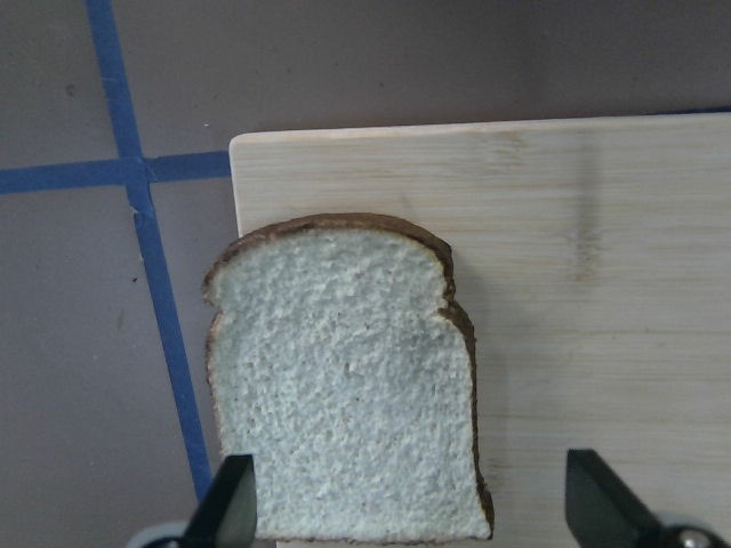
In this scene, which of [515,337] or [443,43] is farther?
[515,337]

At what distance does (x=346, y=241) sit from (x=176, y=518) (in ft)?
0.591

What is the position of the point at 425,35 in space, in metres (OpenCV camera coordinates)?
(0.019, -0.080, 0.179)

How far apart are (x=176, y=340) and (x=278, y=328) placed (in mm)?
63

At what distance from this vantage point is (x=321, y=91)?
19.1 centimetres

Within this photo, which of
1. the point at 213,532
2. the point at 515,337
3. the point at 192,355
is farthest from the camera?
the point at 192,355

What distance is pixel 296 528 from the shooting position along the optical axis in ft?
0.730

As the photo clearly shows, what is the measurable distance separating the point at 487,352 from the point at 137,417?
0.535 feet

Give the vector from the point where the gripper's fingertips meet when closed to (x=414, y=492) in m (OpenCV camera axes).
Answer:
(0.006, 0.029, 0.049)

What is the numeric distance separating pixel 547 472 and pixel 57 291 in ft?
0.727

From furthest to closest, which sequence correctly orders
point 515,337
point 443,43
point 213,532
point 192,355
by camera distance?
1. point 192,355
2. point 515,337
3. point 443,43
4. point 213,532

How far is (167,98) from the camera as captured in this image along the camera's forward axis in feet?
0.648

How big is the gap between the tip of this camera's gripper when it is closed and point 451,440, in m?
0.044

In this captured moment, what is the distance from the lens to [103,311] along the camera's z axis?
0.231m

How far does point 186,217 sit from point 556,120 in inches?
5.63

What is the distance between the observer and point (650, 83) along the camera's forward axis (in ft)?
0.578

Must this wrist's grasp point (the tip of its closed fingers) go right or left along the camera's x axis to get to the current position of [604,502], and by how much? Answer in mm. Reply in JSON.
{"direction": "right", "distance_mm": 42}

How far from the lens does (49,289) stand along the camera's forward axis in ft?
0.758

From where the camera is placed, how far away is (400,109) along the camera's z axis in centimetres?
18.9

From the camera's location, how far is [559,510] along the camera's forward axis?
223mm

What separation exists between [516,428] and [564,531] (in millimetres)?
55

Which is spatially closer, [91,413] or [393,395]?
[393,395]

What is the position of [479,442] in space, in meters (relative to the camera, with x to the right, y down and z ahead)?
(0.045, 0.069, 0.217)

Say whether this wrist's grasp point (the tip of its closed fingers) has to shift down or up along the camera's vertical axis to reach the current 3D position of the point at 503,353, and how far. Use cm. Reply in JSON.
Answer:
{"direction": "up", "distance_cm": 2.7}

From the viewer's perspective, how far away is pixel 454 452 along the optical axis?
201 mm

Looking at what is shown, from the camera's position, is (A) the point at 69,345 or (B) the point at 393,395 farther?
(A) the point at 69,345

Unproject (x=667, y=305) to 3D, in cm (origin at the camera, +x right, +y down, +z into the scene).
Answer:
(10.8, 1.1, 19.1)
